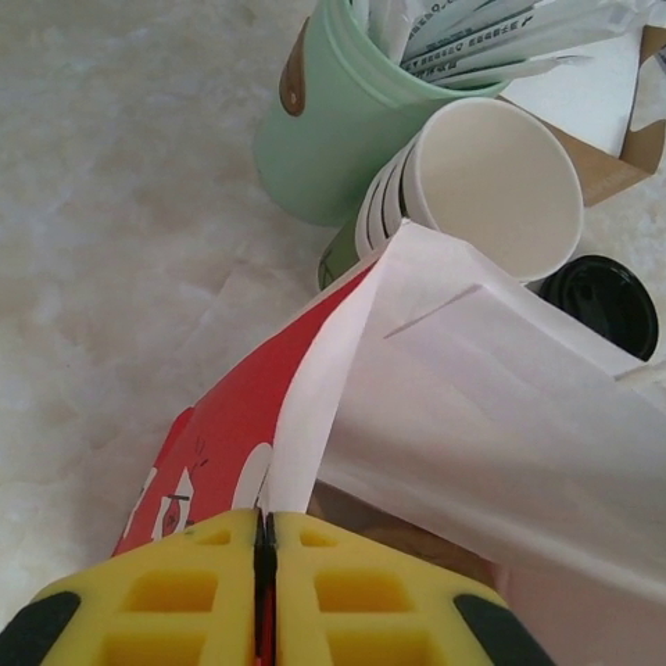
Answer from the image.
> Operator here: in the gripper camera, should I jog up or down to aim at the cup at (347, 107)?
up
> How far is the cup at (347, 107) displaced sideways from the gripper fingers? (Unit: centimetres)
right 4.0 cm
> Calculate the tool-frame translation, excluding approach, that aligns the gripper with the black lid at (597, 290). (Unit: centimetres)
right 25.3 cm; down 7.7 cm
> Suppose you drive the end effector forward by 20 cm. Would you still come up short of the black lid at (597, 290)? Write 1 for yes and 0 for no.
1
